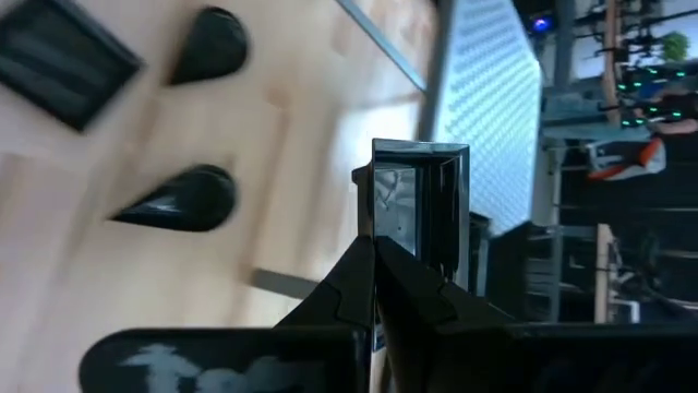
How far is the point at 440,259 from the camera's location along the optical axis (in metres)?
0.13

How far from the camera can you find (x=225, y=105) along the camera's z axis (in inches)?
11.23

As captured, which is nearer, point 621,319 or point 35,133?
point 35,133

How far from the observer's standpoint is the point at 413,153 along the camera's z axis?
0.12 meters

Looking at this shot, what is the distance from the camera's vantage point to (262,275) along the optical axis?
30.2cm

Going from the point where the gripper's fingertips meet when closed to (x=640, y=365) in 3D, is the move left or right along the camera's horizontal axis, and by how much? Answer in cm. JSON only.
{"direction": "right", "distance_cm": 1.8}

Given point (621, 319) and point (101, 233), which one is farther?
point (621, 319)

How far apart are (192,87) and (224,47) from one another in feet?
0.13

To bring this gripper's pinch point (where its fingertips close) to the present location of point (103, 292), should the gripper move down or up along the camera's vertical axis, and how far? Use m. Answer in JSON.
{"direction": "down", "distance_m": 0.042}

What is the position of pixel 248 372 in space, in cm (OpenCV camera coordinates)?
(-0.9, 1.7, 3.4)

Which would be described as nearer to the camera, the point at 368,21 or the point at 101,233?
the point at 101,233

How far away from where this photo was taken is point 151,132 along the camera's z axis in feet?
0.80

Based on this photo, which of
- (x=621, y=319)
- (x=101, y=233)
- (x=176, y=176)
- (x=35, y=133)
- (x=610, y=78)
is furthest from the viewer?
(x=610, y=78)

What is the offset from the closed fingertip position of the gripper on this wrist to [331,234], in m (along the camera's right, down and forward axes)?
(-0.028, 0.022, 0.268)

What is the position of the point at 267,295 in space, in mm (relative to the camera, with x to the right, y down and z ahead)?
(-71, 88, 316)

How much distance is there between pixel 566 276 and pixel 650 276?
0.55 meters

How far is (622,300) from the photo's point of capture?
7.784 ft

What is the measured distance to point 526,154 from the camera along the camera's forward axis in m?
0.39

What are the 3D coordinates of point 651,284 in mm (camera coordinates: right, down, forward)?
(2088, 605, 2408)

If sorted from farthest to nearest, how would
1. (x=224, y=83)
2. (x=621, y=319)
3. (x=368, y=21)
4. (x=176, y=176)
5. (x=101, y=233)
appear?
(x=621, y=319) > (x=368, y=21) > (x=224, y=83) > (x=176, y=176) > (x=101, y=233)

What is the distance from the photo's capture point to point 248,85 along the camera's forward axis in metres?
0.30

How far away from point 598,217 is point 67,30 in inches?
176.18

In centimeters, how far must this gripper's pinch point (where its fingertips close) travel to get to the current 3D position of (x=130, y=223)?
19.8

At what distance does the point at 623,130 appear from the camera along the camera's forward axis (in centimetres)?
315.4

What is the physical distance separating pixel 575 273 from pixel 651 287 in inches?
19.65

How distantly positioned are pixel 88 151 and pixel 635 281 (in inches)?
124.92

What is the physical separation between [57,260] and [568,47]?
139.05 inches
